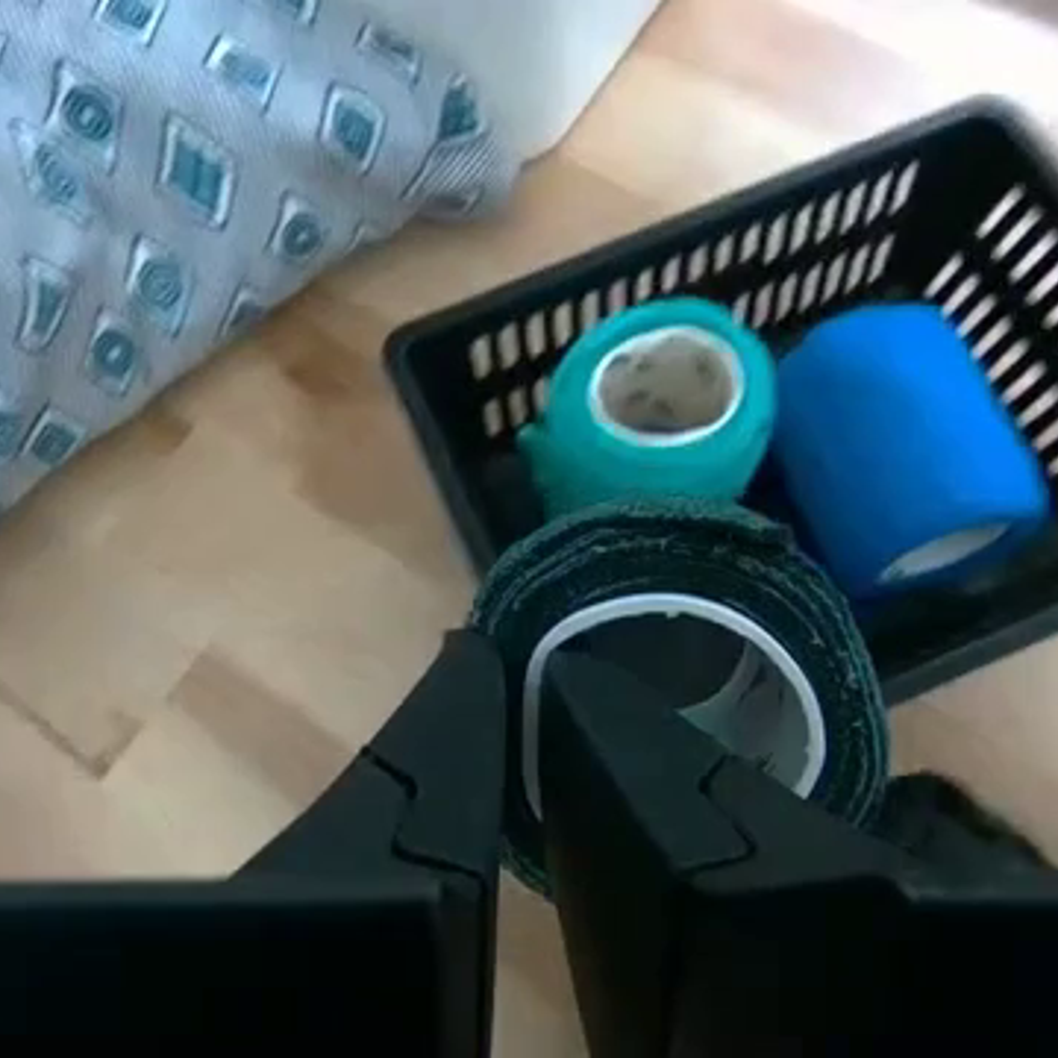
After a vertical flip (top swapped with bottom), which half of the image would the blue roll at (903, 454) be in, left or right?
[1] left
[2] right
[2]
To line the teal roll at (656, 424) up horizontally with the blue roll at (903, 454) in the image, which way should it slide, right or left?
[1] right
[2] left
[1]
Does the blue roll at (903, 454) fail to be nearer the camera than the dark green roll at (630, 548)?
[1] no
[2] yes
[2]
